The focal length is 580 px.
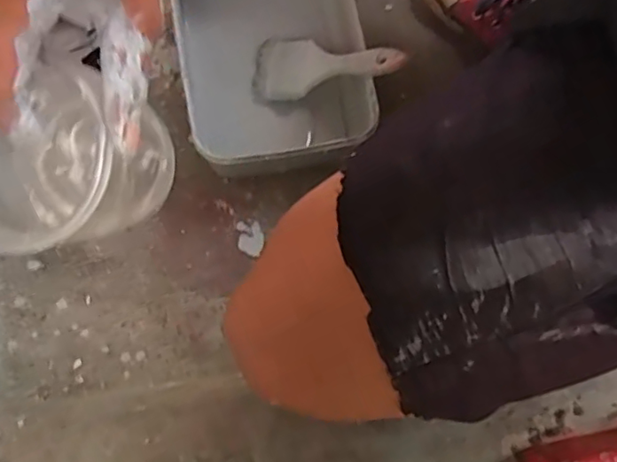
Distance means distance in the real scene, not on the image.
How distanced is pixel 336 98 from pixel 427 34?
15.6 cm

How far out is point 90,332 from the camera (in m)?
0.610

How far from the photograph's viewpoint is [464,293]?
34.3 centimetres

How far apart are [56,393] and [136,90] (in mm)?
444

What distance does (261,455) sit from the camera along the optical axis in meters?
0.489

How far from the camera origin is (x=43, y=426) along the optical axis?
499 millimetres

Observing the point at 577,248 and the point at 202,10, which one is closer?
the point at 577,248

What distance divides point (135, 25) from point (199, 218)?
392mm

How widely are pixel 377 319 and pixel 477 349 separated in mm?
63

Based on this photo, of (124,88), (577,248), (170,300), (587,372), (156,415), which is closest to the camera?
(124,88)

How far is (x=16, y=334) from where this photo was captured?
0.598 meters

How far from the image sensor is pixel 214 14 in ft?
2.249

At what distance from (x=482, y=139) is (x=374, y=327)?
0.443 feet

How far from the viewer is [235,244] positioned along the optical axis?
0.640 metres

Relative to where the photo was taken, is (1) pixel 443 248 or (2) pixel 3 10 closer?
(2) pixel 3 10

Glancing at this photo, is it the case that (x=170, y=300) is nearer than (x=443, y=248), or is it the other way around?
(x=443, y=248)

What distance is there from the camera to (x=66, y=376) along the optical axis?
1.969 feet

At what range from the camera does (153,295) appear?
24.57 inches

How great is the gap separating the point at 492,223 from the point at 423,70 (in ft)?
1.265

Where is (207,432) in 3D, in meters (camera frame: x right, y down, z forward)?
(-0.086, 0.172, 0.493)

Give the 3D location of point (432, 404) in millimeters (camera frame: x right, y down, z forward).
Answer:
(83, 116, 388)

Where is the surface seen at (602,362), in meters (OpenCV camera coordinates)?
(0.198, 0.089, 0.390)

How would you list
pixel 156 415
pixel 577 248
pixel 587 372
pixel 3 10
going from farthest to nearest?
pixel 156 415, pixel 587 372, pixel 577 248, pixel 3 10
